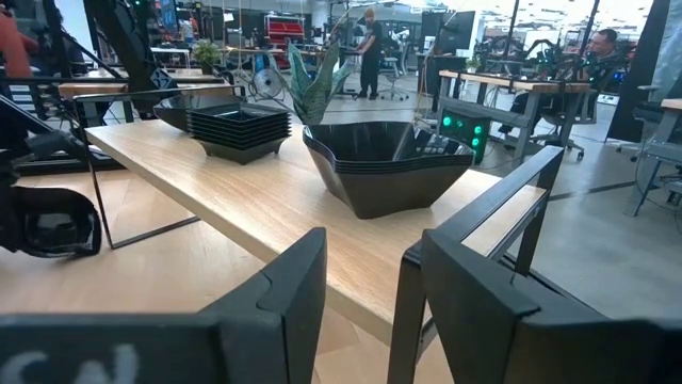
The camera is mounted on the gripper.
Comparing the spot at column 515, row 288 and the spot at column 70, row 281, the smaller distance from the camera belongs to the spot at column 515, row 288.
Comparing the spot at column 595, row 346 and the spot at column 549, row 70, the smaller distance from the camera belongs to the spot at column 595, row 346.
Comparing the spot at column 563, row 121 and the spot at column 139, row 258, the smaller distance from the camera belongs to the spot at column 139, row 258.
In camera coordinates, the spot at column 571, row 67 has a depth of 281.6 cm.
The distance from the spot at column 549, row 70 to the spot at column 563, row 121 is 52.5 cm.
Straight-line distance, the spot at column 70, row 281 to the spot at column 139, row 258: 6.2 cm.
